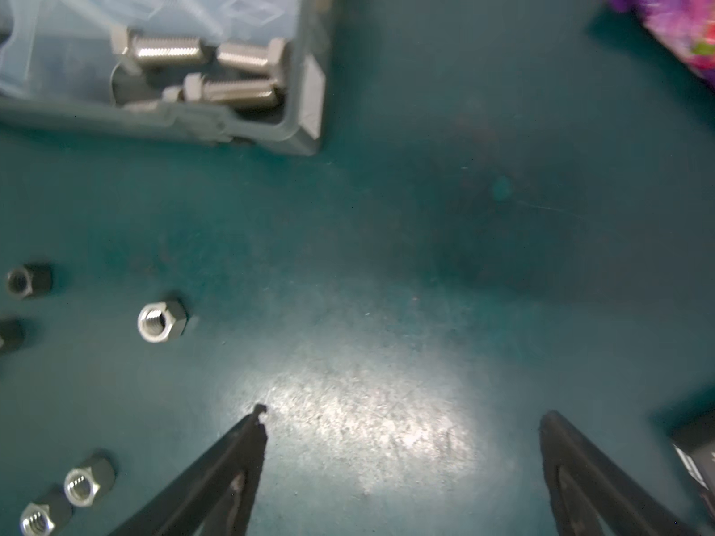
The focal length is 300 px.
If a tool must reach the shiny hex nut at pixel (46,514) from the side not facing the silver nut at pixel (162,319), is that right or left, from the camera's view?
Left.
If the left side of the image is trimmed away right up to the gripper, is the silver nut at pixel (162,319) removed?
Yes.
